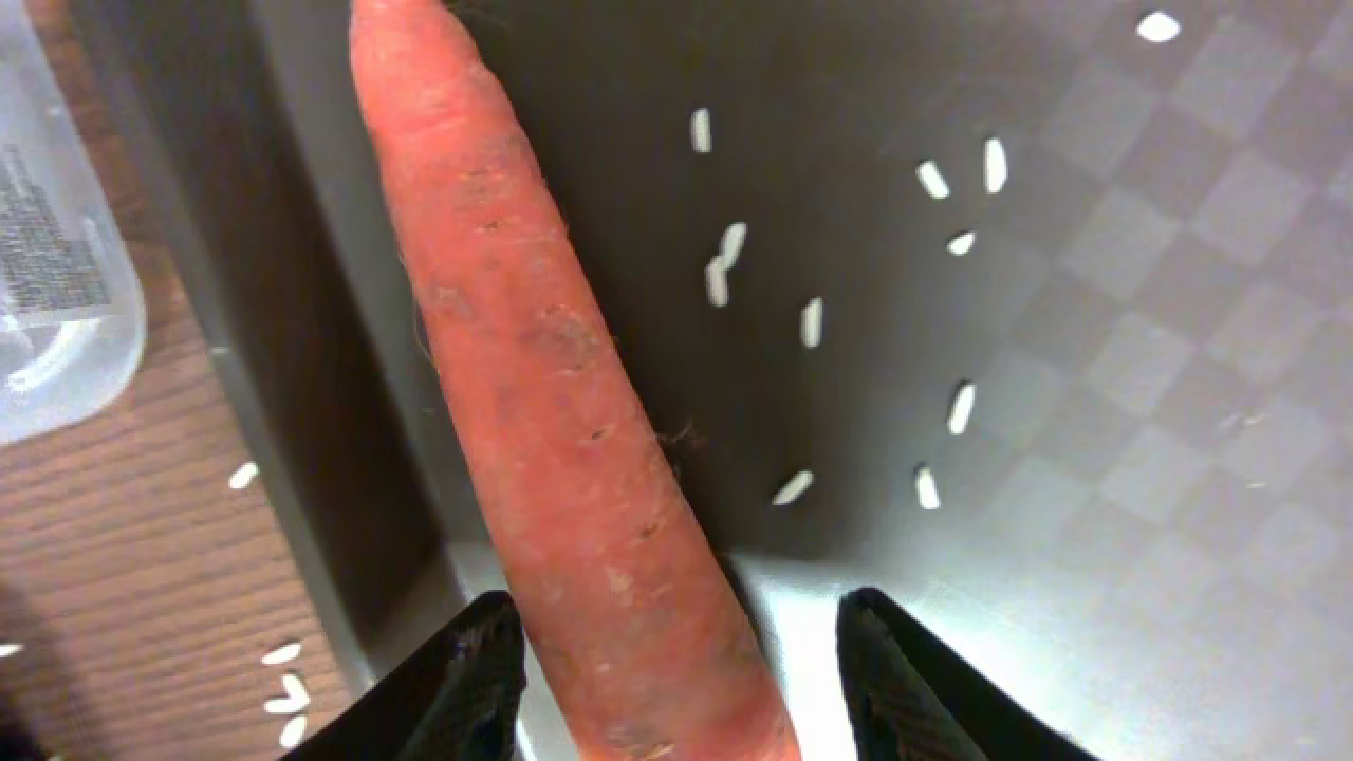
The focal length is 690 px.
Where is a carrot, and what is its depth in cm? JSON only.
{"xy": [631, 614], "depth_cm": 8.2}
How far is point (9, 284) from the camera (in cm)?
8.3
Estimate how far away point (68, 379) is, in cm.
9.8
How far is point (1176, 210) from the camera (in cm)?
9.4
